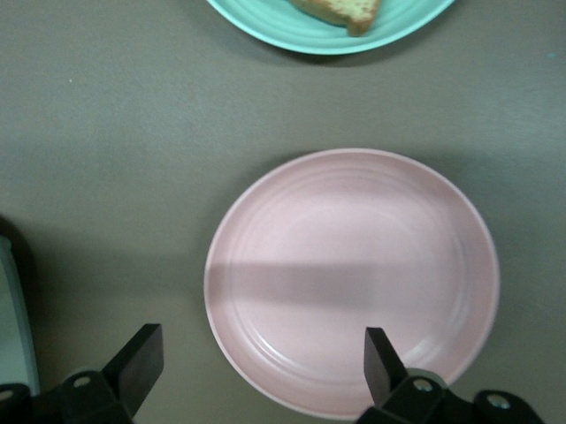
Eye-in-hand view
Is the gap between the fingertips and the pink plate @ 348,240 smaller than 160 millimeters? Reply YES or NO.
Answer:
YES
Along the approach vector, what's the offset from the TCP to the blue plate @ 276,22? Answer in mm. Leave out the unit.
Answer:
66
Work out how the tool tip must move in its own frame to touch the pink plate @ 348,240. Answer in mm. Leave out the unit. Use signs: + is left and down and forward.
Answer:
(-56, -36, 90)
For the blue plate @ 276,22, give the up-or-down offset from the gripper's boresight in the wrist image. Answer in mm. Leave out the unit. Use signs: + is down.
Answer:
-179
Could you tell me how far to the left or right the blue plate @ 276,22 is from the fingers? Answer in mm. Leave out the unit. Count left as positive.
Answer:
-4
